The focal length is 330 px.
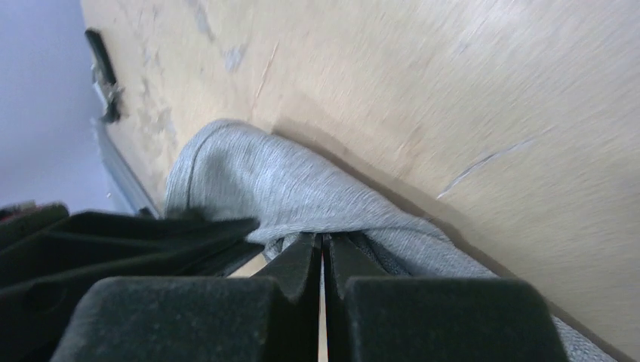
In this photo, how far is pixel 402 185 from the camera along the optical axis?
12.8 centimetres

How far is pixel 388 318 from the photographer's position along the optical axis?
32 mm

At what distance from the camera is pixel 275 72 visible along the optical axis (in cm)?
16.2

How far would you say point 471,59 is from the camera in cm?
9.6

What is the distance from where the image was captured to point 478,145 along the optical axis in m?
0.102

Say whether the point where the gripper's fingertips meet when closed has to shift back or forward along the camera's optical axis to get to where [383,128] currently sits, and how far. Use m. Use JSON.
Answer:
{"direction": "back", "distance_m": 0.024}

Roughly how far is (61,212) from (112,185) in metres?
0.494

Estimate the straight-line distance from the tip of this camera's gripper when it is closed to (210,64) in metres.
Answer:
0.128

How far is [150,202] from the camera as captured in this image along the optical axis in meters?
0.421

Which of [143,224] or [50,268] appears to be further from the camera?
[143,224]

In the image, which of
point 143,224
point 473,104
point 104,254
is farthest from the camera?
point 143,224

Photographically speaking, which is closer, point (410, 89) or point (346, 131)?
point (410, 89)

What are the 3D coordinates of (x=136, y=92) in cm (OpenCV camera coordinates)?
(-19.2, -9.5, 32.8)

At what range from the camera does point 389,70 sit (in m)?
0.116

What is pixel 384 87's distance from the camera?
120 millimetres

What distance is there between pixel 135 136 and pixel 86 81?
0.592ft

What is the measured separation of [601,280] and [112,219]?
178 millimetres

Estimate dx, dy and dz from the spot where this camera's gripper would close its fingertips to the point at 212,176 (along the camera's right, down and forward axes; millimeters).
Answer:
(-51, -20, 0)

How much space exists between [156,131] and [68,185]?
1.176 feet

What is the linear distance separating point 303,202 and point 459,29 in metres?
0.080

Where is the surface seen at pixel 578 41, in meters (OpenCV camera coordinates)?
(0.060, -0.035, 0.078)

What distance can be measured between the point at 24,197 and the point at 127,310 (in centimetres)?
66.4

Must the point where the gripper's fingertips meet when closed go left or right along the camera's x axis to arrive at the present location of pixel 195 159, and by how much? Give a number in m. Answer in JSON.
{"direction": "left", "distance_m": 0.058}

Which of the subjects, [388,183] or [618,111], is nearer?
[618,111]

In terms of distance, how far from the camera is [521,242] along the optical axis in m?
0.102

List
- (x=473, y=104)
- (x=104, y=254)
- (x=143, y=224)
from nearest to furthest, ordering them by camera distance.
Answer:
1. (x=473, y=104)
2. (x=104, y=254)
3. (x=143, y=224)

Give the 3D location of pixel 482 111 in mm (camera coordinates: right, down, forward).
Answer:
(47, -22, 98)
